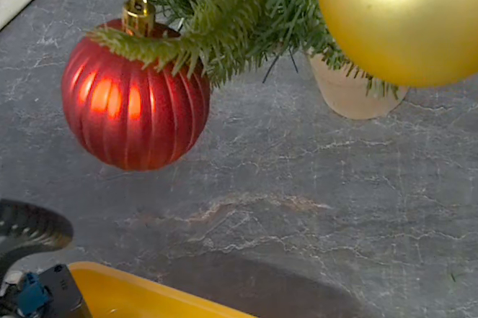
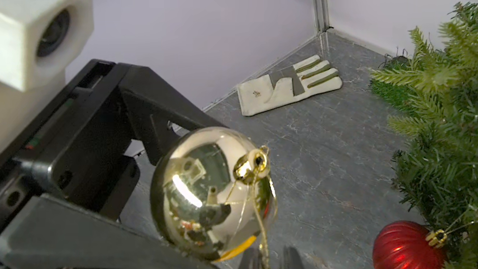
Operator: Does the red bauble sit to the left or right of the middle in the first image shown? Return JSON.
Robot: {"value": "left"}
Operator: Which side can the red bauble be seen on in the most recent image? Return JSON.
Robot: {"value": "right"}
